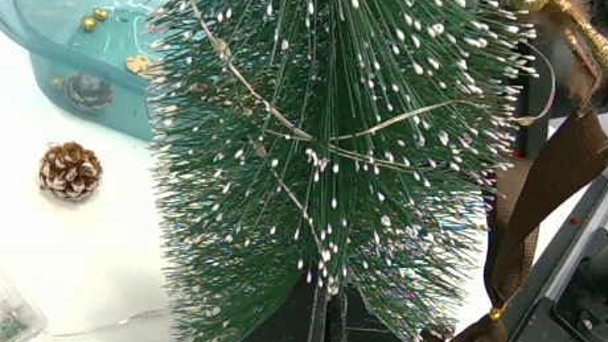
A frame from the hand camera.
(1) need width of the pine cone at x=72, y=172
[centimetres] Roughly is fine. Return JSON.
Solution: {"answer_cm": 4}
